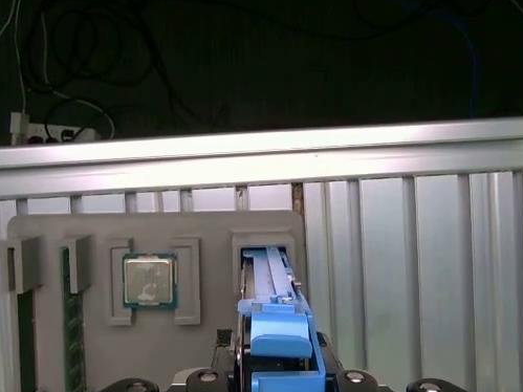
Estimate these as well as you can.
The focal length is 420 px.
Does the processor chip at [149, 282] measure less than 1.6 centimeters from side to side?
No.
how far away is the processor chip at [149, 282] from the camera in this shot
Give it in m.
0.279 meters.
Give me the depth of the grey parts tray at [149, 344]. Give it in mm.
292 millimeters.
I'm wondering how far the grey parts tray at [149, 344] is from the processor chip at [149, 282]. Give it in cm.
4.9 centimeters.
